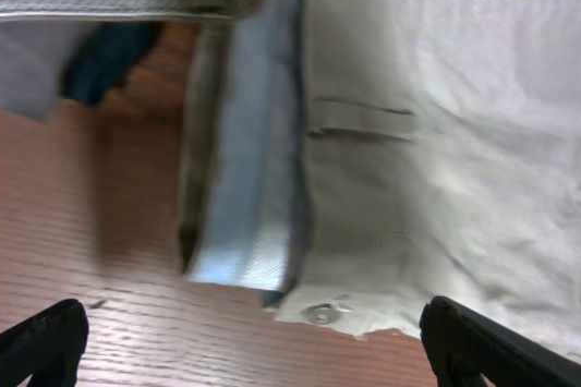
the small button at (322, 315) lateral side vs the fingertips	right
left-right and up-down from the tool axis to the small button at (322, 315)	29 mm right and 40 mm down
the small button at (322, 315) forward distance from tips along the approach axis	39 mm
